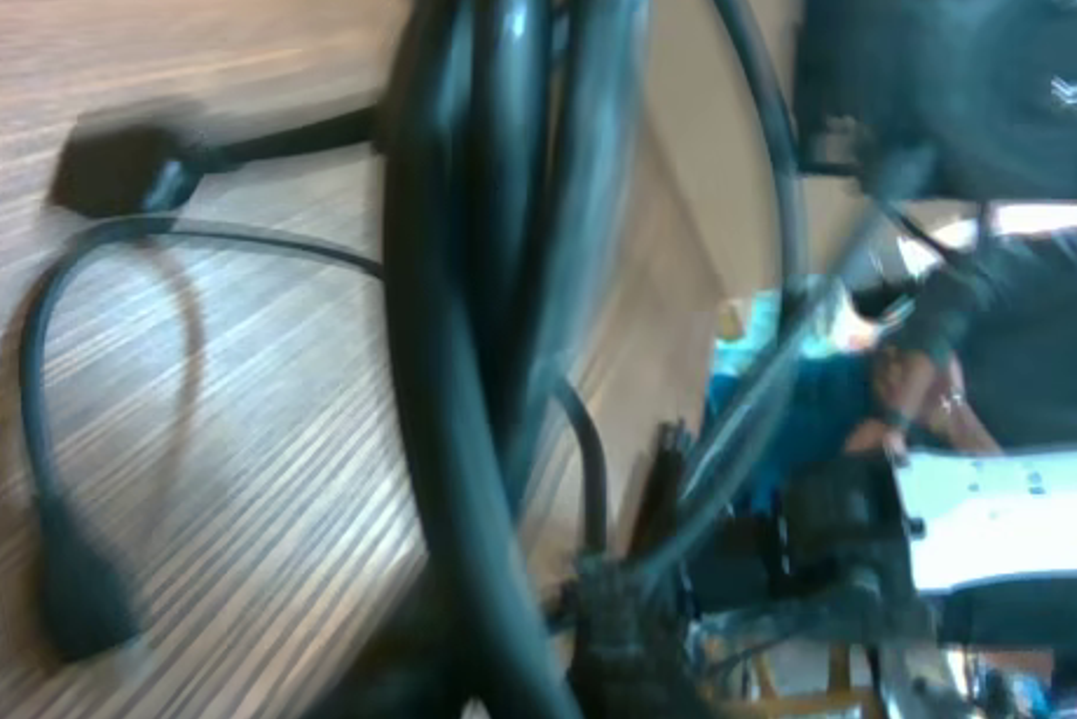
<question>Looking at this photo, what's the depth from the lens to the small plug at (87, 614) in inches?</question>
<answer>8 inches</answer>
